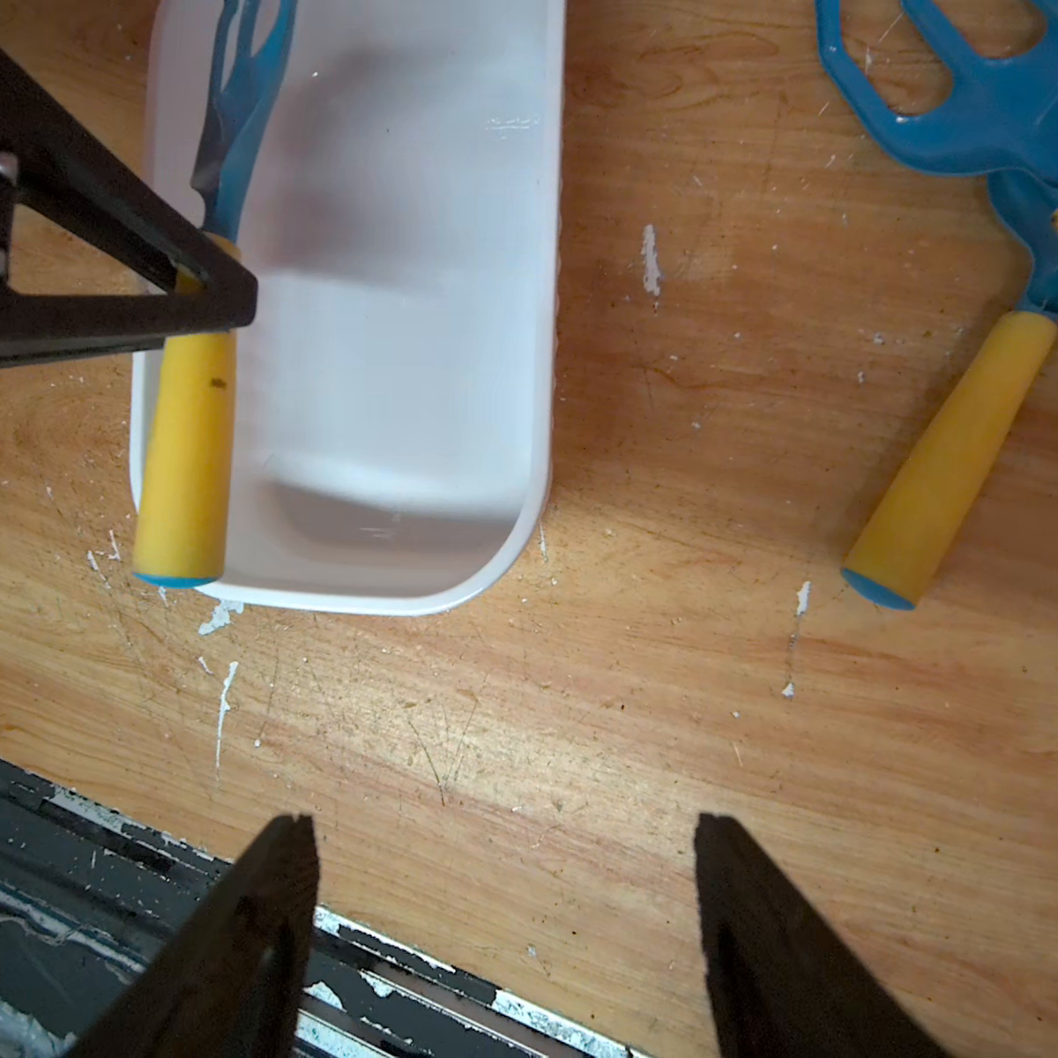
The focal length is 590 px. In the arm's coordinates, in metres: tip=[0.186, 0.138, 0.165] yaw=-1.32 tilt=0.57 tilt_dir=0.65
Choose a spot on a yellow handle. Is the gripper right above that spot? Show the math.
Yellow handle: at (896, 556)
Going straight down, the gripper lands at: (610, 670)
Error right in the image ≈ 0.099 m
Error up in the image ≈ 0.045 m
Image right, in the arm's axes = (cos(yaw), sin(yaw)) = (cos(-1.32), sin(-1.32)) = (0.248, -0.969)
Image up, in the arm's axes = (-sin(yaw), cos(yaw)) = (0.969, 0.248)
Move = error right × image right + error up × image up = 0.099 × (0.248, -0.969) + 0.045 × (0.969, 0.248) = (0.068, -0.085) m
Target = tip + move = (0.186, 0.138) + (0.068, -0.085) = (0.254, 0.053) m
Distance to move = √(0.068² + (-0.085)²) = 0.109 m
Lined up (within 0.02 m)? 0.109 ≥ 0.02, so no
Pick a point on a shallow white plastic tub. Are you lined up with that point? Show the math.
Shallow white plastic tub: at (402, 204)
Going straight down, the gripper lands at: (610, 670)
Error right in the image ≈ -0.094 m
Error up in the image ≈ 0.194 m
Image right, in the arm's axes = (cos(yaw), sin(yaw)) = (cos(-1.32), sin(-1.32)) = (0.248, -0.969)
Image up, in the arm's axes = (-sin(yaw), cos(yaw)) = (0.969, 0.248)
Move = error right × image right + error up × image up = -0.094 × (0.248, -0.969) + 0.194 × (0.969, 0.248) = (0.165, 0.139) m
Target = tip + move = (0.186, 0.138) + (0.165, 0.139) = (0.351, 0.277) m
Distance to move = √(0.165² + 0.139²) = 0.216 m
Lined up (within 0.02 m)? 0.216 ≥ 0.02, so no
